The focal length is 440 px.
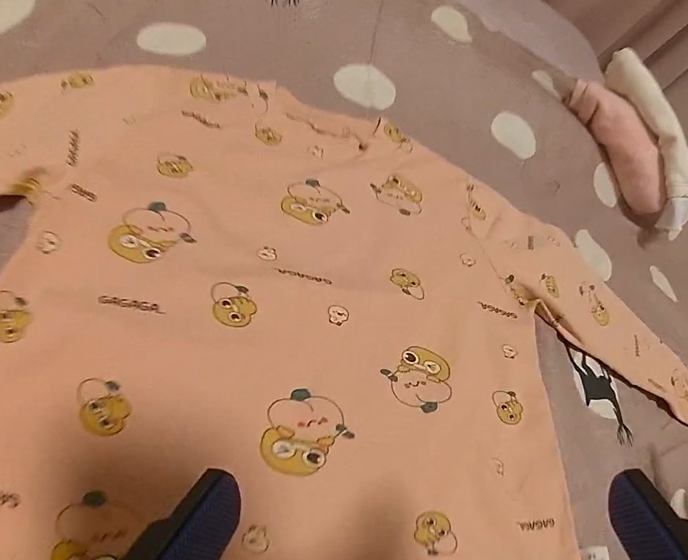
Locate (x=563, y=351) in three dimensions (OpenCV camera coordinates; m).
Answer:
(0.183, 0.057, 0.331)

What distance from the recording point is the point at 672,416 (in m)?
0.36

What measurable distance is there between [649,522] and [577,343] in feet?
1.00

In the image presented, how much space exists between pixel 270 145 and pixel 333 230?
0.287 ft

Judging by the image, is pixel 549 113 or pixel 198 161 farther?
pixel 549 113

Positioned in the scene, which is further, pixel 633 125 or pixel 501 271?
pixel 633 125

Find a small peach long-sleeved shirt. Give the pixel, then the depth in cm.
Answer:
(285,339), 22.8 cm

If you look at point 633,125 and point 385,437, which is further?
point 633,125

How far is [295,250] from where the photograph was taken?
0.27 metres

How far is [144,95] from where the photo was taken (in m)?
0.29

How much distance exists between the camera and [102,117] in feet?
0.84

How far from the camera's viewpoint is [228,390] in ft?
0.65

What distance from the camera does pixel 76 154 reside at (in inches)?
9.04

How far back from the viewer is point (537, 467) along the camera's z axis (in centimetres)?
24.6

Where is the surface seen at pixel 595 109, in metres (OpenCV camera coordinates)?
(0.339, -0.258, 0.518)

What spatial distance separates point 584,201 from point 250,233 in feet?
1.51

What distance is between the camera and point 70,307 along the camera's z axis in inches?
7.27

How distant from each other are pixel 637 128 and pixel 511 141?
0.726ft
